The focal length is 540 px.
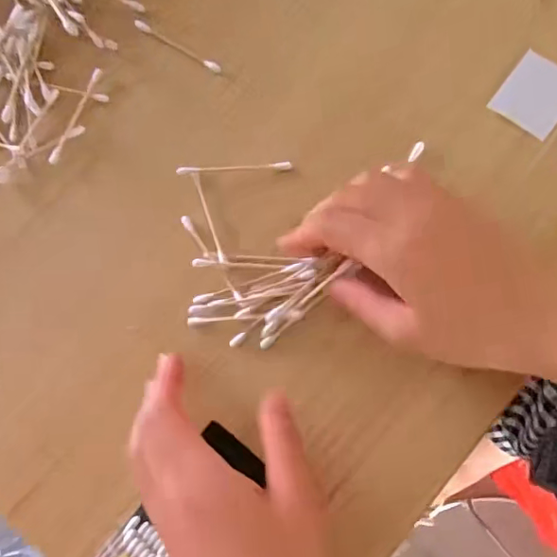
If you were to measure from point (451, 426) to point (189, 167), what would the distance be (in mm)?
222

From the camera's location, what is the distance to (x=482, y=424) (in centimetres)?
29.6

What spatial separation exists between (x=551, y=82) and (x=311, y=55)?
0.146 meters

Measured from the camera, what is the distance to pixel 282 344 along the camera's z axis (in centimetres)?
31.5

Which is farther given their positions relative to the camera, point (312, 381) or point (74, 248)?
point (74, 248)

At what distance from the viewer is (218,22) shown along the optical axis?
14.53 inches

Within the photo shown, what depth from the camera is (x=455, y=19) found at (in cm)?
34.4

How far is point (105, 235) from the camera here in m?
0.366

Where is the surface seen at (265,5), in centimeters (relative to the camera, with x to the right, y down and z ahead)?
(-0.9, -17.8, 36.7)

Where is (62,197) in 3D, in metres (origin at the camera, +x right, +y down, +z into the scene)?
(-0.147, -0.055, 0.371)

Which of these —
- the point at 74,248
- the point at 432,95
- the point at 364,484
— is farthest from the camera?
the point at 74,248

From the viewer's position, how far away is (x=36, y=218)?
14.69 inches

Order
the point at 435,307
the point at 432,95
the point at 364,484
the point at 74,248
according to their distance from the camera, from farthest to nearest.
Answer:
the point at 74,248 > the point at 432,95 > the point at 364,484 > the point at 435,307

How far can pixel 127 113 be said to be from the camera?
367mm

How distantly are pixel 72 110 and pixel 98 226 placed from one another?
77mm

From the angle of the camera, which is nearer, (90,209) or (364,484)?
(364,484)

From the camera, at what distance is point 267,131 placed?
35.3 centimetres

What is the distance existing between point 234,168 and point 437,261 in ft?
0.504

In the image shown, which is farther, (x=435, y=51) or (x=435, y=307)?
(x=435, y=51)

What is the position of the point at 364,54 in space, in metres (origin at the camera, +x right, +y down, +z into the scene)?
(0.054, -0.141, 0.350)

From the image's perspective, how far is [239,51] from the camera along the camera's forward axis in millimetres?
365

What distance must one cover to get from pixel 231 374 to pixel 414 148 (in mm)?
174

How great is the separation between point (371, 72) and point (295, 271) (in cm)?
13.8
